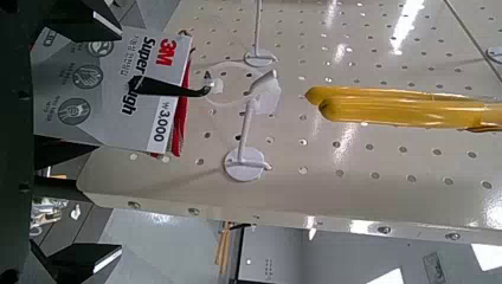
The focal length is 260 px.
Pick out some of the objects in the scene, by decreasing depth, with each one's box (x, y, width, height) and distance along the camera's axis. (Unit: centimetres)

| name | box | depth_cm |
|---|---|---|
| white pegboard hook | [244, 0, 34, 67] | 29.8 |
| white pegboard hook | [224, 70, 54, 111] | 20.9 |
| beige pegboard | [78, 0, 424, 243] | 20.2 |
| yellow plastic object | [305, 86, 197, 45] | 11.3 |

